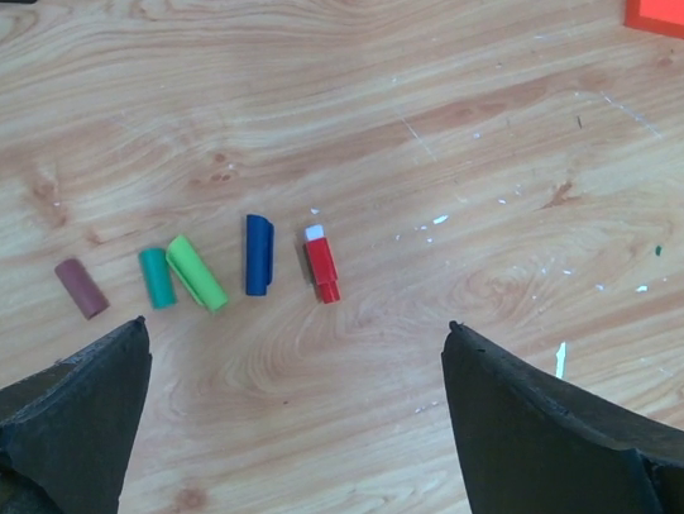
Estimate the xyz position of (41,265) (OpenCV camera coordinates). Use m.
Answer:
(-0.154, 0.004, 0.268)

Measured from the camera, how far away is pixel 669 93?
346 millimetres

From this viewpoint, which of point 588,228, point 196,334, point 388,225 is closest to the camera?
point 196,334

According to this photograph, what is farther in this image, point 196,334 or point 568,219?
point 568,219

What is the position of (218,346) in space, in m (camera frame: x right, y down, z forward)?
(-0.065, 0.046, 0.279)

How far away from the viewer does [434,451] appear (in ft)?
0.958

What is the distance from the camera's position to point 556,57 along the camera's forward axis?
335 mm

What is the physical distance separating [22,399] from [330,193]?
22.6cm

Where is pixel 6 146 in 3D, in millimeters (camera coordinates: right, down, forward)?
(-174, -58, 273)

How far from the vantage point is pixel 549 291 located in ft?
1.034

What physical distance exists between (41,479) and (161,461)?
203mm

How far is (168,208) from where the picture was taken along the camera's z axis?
284 millimetres

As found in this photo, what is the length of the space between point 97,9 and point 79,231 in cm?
12.2

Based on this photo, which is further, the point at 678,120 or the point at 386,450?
the point at 678,120

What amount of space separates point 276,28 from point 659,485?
0.297 metres

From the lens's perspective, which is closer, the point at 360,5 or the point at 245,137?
the point at 245,137

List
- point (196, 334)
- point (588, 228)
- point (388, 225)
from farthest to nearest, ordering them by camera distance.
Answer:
point (588, 228), point (388, 225), point (196, 334)

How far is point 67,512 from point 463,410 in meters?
0.088

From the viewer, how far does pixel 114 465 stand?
114mm

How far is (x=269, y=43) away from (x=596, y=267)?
0.224 m

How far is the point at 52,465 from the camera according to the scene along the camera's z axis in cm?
8.4

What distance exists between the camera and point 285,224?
0.963 ft

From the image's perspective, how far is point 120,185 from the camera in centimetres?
28.1
